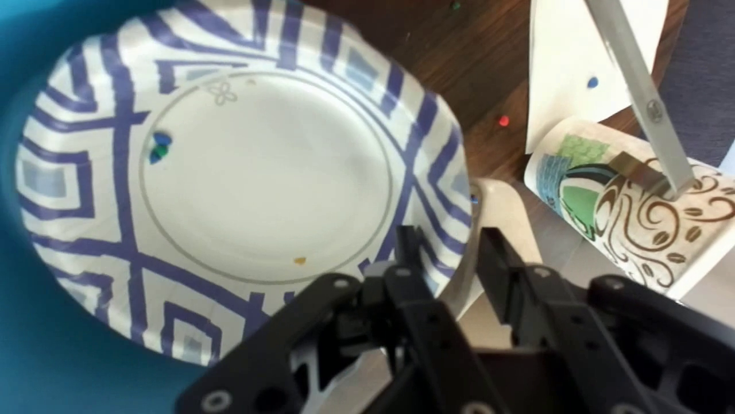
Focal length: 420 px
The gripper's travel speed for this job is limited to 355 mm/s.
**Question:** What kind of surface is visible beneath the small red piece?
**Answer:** The small red piece rests on a dark brown, wood-like surface.

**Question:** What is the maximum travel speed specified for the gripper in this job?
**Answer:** 355 mm/s

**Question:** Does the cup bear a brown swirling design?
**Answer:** Yes, the cup bears a brown swirling design.

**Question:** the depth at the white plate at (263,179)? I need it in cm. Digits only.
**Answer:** 18.8

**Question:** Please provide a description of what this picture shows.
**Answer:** A black gripper is positioned near a white plate with a blue geometric rim, with a decorated cup, a metal object and small coloured pieces nearby.

